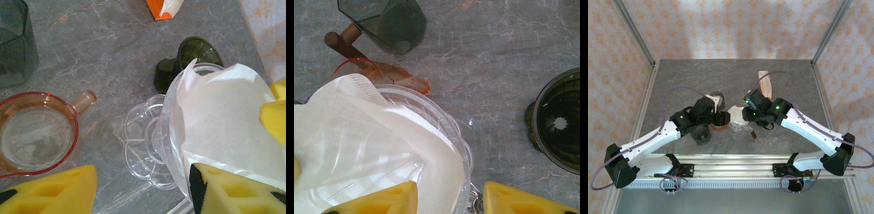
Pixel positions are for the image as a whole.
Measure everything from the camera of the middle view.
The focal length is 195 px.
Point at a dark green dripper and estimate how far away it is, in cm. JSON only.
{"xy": [572, 122], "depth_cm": 25.6}
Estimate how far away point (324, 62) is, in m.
0.348
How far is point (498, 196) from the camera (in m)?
0.074
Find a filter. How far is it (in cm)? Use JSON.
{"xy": [363, 139], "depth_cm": 12.7}
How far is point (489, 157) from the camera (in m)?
0.280
